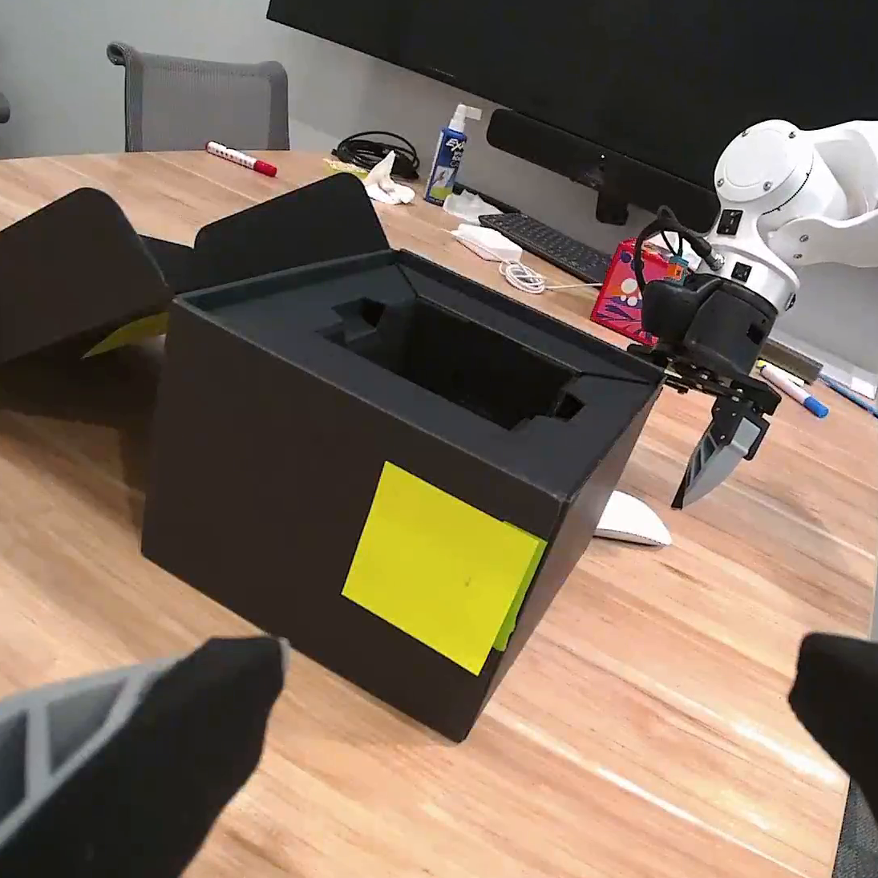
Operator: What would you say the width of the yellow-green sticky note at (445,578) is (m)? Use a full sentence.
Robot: Side to side, the width of the yellow-green sticky note at (445,578) is about 0.081 metres.
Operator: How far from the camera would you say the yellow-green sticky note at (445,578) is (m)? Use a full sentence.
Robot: The yellow-green sticky note at (445,578) lies at roughly 0.348 metres from the camera.
